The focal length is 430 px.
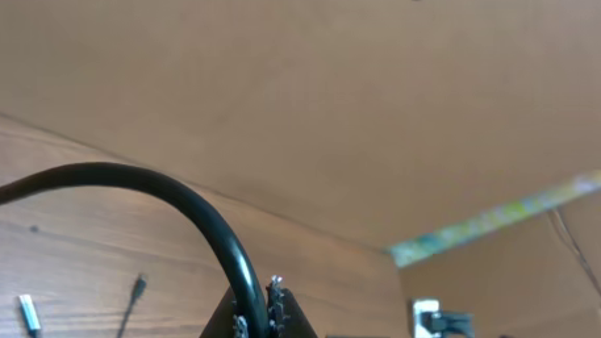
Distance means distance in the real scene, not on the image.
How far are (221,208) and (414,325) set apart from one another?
1.603ft

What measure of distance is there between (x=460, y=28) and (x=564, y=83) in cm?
24.1

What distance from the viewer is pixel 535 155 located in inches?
34.70

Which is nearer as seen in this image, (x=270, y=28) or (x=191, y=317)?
(x=270, y=28)

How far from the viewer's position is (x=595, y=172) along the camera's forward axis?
964 mm

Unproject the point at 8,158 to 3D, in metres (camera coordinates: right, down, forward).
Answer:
(-0.427, -0.015, 0.588)

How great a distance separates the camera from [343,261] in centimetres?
106.5

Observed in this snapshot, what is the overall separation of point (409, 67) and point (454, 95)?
0.110m

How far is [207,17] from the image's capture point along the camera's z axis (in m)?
0.527

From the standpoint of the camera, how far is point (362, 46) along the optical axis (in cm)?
60.1

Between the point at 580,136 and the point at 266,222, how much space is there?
0.632m

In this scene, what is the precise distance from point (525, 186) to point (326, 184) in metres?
0.450

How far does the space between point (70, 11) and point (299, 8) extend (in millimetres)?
282

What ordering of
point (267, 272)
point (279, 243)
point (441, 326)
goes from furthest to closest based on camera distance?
point (279, 243) > point (267, 272) > point (441, 326)

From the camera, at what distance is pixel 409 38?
599mm

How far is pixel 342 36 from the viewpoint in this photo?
0.581 m

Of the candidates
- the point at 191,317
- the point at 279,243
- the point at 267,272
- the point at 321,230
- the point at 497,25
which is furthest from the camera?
the point at 321,230

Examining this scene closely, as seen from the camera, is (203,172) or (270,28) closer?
(270,28)

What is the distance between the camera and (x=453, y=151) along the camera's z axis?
2.760ft

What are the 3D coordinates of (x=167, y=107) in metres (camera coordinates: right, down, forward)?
(-0.206, -0.096, 0.645)

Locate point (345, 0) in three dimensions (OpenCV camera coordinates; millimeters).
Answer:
(55, -212, 536)

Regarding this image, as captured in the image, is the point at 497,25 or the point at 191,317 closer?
the point at 497,25

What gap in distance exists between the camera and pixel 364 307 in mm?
1040
